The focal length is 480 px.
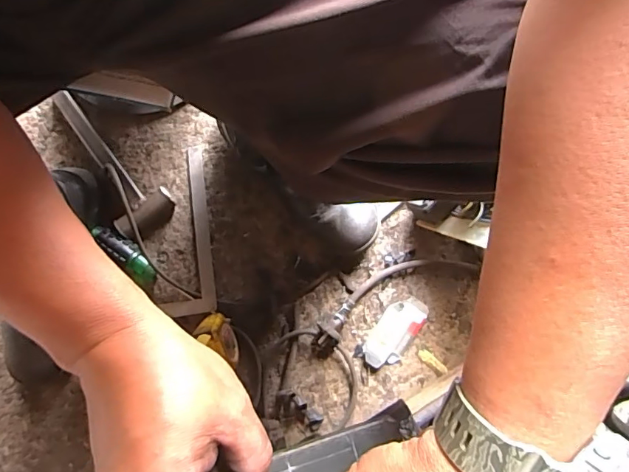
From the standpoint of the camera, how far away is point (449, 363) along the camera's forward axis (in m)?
0.653

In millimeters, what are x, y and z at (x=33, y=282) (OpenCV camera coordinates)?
(-138, 23, 234)

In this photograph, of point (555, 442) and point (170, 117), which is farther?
point (170, 117)

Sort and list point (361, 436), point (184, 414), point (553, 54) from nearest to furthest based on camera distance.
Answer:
point (553, 54)
point (184, 414)
point (361, 436)

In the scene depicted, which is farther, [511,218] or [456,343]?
[456,343]

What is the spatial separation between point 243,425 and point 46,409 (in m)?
0.532

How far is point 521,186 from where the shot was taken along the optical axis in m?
0.185

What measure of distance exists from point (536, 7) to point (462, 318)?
1.733 ft

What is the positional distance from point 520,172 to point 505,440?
103mm

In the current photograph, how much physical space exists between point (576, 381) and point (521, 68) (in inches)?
4.80

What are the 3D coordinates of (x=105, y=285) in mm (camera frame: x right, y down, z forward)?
(-109, 26, 249)

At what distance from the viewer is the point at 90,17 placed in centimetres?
32.7

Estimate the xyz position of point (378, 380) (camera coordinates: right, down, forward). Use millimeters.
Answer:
(87, 197, 650)

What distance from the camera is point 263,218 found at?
26.97 inches

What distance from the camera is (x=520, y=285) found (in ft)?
0.607

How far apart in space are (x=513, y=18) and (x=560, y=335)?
0.144 meters

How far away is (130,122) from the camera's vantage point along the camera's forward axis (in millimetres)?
702

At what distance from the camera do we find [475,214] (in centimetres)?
58.0

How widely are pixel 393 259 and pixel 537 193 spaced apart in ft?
1.628

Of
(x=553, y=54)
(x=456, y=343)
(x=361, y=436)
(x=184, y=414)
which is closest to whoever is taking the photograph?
(x=553, y=54)

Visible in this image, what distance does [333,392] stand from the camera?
65.0 cm

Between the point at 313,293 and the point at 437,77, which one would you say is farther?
the point at 313,293

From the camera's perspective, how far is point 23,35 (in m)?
0.349
